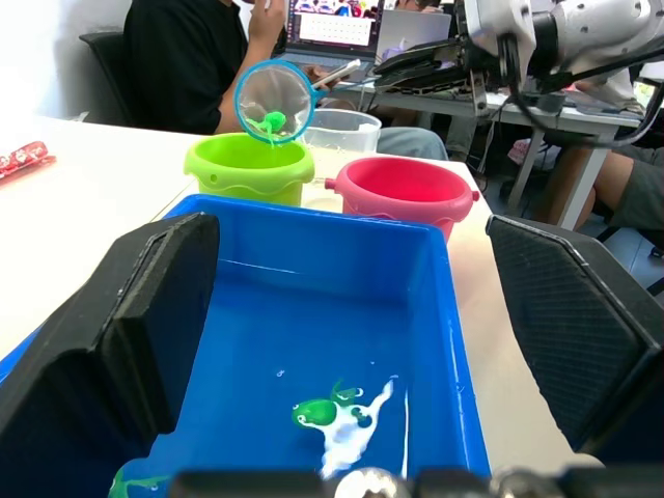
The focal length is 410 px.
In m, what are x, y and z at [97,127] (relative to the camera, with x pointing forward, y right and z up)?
(0.746, -0.432, 0.221)

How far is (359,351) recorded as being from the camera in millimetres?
272

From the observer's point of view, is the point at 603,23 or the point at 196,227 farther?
the point at 603,23

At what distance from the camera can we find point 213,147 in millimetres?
378

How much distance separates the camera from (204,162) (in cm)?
33.4

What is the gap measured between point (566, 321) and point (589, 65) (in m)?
0.34

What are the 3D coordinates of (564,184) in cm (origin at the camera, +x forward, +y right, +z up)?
(123.7, 71.5, 19.3)

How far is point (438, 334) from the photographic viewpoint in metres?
0.21

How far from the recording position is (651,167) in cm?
110.9

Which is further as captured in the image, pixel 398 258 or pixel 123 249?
pixel 398 258

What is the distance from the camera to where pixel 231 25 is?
98.6cm

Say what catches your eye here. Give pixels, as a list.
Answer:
- clear cup [342, 129]

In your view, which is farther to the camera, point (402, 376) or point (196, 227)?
point (402, 376)

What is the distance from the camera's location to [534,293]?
0.08 meters

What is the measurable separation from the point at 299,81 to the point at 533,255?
0.34 meters

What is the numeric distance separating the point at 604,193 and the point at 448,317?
121.9cm

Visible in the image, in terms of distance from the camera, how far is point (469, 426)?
0.16m
